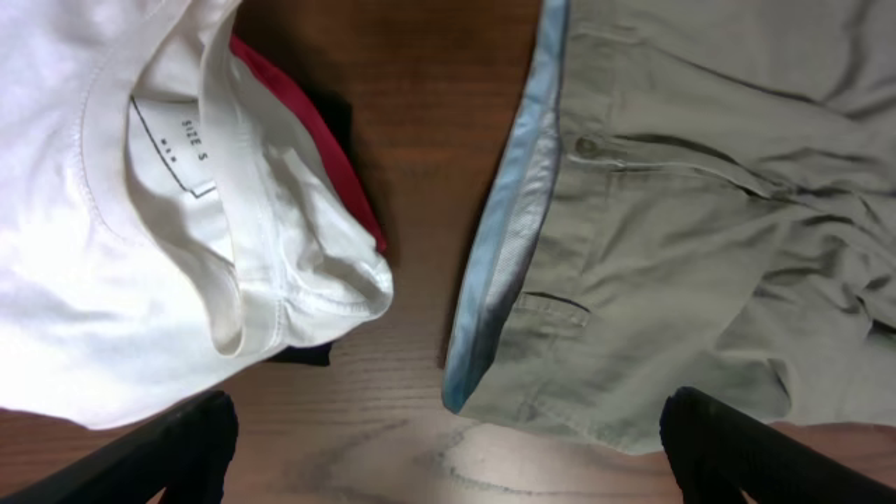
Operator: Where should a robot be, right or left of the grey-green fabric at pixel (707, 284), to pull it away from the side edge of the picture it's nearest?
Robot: left
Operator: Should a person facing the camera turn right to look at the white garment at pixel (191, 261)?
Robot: yes
